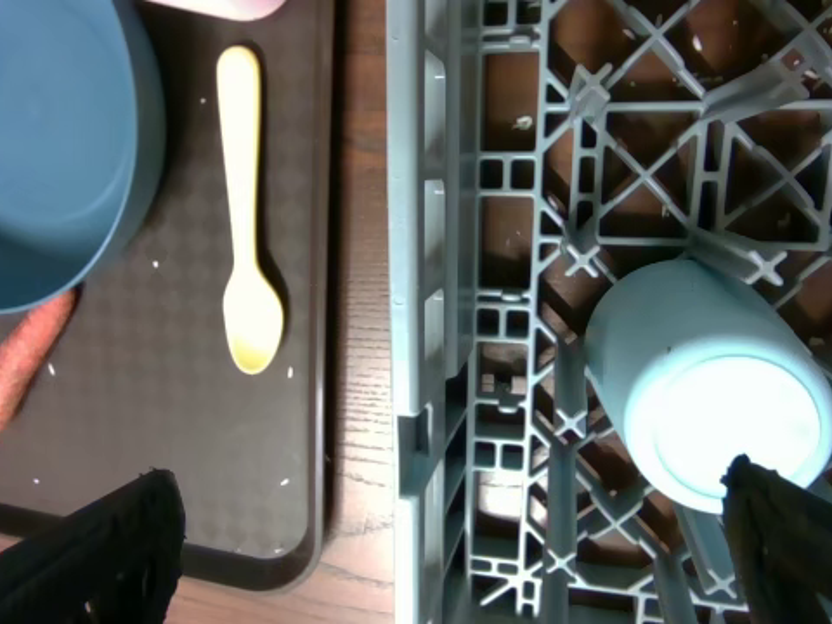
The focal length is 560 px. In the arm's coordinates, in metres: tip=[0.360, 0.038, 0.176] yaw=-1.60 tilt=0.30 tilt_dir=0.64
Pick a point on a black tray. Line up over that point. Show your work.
Black tray: pixel (144, 401)
Spot straight below the gripper: (513, 314)
Gap right in the picture ≈ -0.213 m
Gap up in the picture ≈ -0.064 m
Picture right, in the arm's axes = (cos(yaw), sin(yaw)) = (cos(-1.60), sin(-1.60)) = (-0.029, -1.000)
Picture up, in the arm's axes = (-sin(yaw), cos(yaw)) = (1.000, -0.029)
Move = gap right × picture right + gap up × picture up = -0.213 × (-0.029, -1.000) + (-0.064) × (1.000, -0.029) = (-0.058, 0.215) m
New position = tip + move = (0.360, 0.038) + (-0.058, 0.215) = (0.302, 0.253) m
Length of the move = √((-0.058)² + 0.215²) = 0.223 m
Already lined up (within 0.02 m)? 0.223 ≥ 0.02, so no
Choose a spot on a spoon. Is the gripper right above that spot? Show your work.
Spoon: pixel (252, 314)
Spot straight below the gripper: (513, 314)
Gap right in the picture ≈ -0.136 m
Gap up in the picture ≈ -0.008 m
Picture right, in the arm's axes = (cos(yaw), sin(yaw)) = (cos(-1.60), sin(-1.60)) = (-0.029, -1.000)
Picture up, in the arm's axes = (-sin(yaw), cos(yaw)) = (1.000, -0.029)
Move = gap right × picture right + gap up × picture up = -0.136 × (-0.029, -1.000) + (-0.008) × (1.000, -0.029) = (-0.004, 0.136) m
New position = tip + move = (0.360, 0.038) + (-0.004, 0.136) = (0.356, 0.174) m
Length of the move = √((-0.004)² + 0.136²) = 0.136 m
Lined up (within 0.02 m)? 0.136 ≥ 0.02, so no
